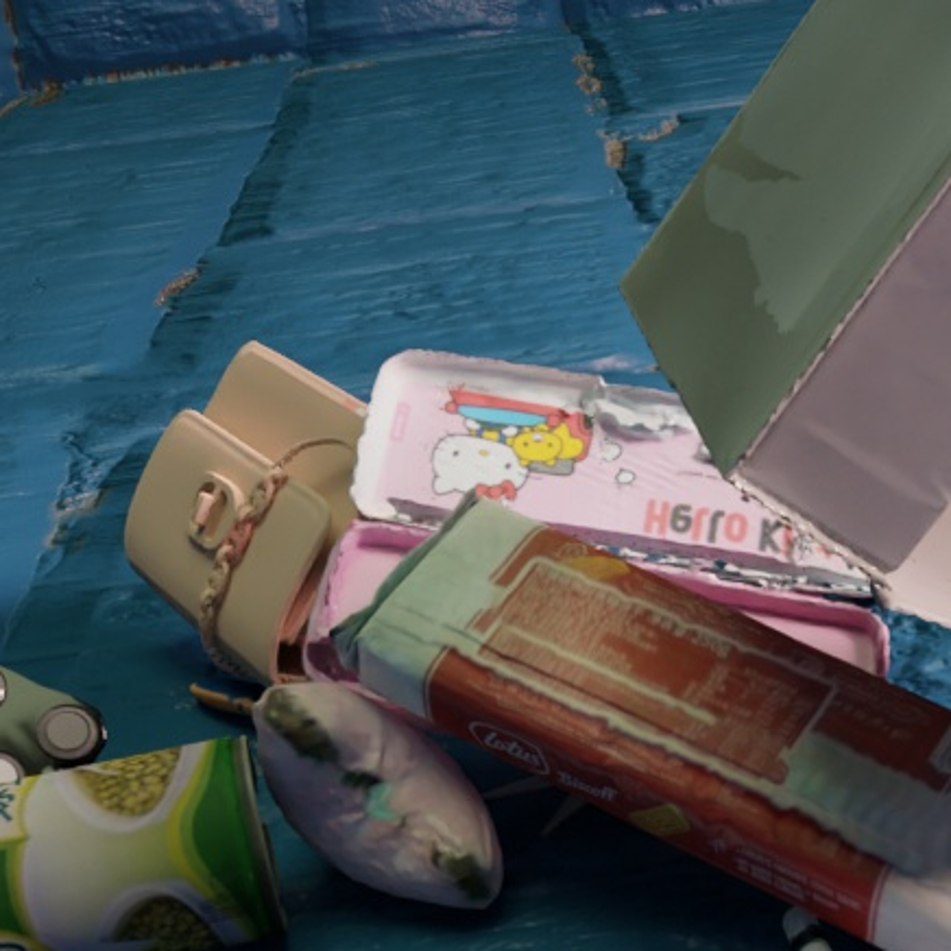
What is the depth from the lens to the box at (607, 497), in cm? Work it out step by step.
Edges: (304, 637), (889, 633)
Physical size across the line of sight ≈ 20.9 cm
Size in pixels = √((889 - 304)² + (637 - 633)²) = 585 px
Focal length ≈ 2000 px
Distance from the camera = focal length × physical size / size in pixels = 2000 × 20.9 / 585 = 71.5 cm
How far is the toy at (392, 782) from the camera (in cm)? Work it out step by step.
Edges: (261, 694), (493, 902)
Physical size across the line of sight ≈ 10.3 cm
Size in pixels = √((493 - 261)² + (902 - 694)²) = 312 px
Distance from the camera = focal length × physical size / size in pixels = 2000 × 10.3 / 312 = 66.0 cm
